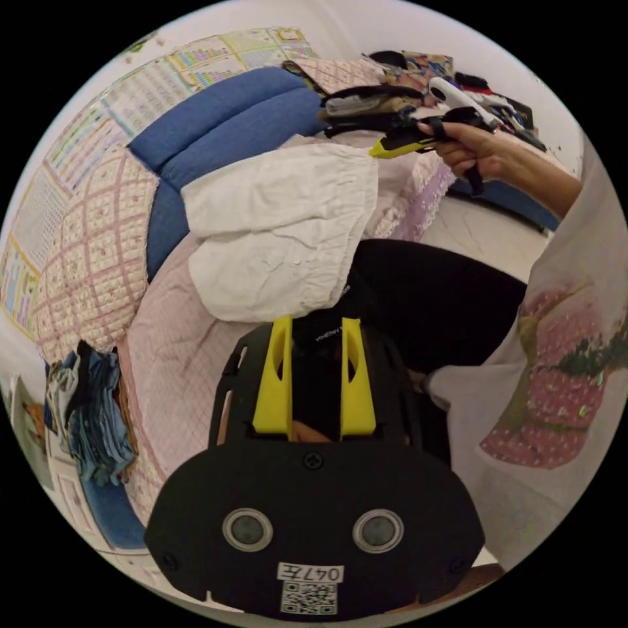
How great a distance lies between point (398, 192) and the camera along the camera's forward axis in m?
0.475

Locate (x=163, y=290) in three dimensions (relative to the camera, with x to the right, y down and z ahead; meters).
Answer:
(-0.752, -0.148, 0.708)

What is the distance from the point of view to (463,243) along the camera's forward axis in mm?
1147

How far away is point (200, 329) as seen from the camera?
0.481m

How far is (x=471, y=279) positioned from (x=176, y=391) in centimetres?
79.1

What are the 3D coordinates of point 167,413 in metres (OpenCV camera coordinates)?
(-0.473, 0.290, 0.418)

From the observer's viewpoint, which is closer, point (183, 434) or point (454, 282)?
point (454, 282)

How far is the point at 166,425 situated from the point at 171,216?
105.0 cm

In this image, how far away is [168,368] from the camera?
486 millimetres

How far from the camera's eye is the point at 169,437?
0.380 meters

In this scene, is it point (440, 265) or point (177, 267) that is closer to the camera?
point (440, 265)

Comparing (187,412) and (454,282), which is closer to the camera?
(454,282)

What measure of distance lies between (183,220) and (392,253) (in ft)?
3.794

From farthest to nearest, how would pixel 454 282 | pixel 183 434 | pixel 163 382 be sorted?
1. pixel 163 382
2. pixel 183 434
3. pixel 454 282

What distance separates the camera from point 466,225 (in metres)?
1.185

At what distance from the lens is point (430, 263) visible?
30.7cm

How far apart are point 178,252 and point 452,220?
6.900 ft

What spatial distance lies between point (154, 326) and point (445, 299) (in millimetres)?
1030

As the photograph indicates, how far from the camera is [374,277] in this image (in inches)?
13.39

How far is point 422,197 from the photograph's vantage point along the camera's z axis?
0.572 meters

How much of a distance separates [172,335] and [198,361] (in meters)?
0.229

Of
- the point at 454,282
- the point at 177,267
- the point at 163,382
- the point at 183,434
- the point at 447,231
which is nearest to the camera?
the point at 454,282

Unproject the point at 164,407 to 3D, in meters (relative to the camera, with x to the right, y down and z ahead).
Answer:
(-0.495, 0.281, 0.430)
